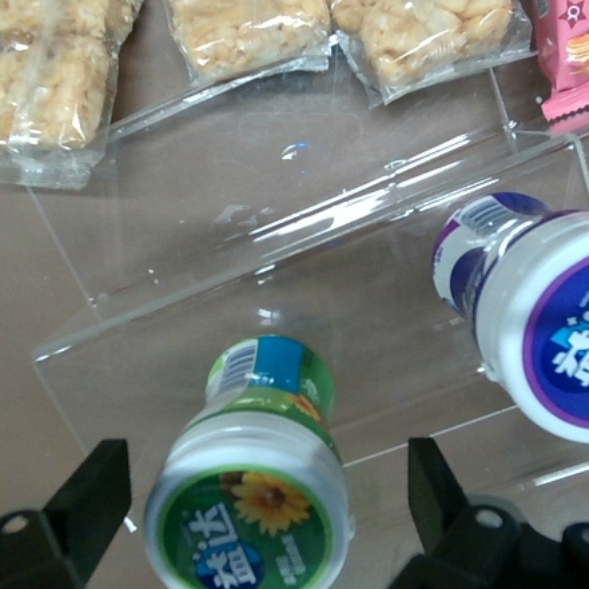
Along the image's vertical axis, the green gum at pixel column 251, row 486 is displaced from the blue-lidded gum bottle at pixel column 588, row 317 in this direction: down.
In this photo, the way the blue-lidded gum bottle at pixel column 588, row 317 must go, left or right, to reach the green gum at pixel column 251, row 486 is left.
